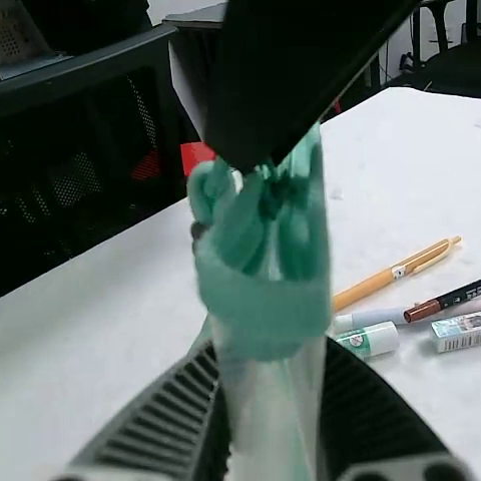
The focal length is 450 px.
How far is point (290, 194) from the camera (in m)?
0.105
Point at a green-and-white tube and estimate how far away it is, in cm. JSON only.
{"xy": [368, 342], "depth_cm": 30.6}
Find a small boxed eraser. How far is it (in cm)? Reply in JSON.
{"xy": [477, 329], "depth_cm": 29.5}
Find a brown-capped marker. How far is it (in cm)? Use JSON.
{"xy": [478, 289], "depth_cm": 32.0}
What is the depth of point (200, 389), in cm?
10.5
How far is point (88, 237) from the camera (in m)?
0.596
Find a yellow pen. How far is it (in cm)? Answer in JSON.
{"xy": [398, 272], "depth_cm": 35.8}
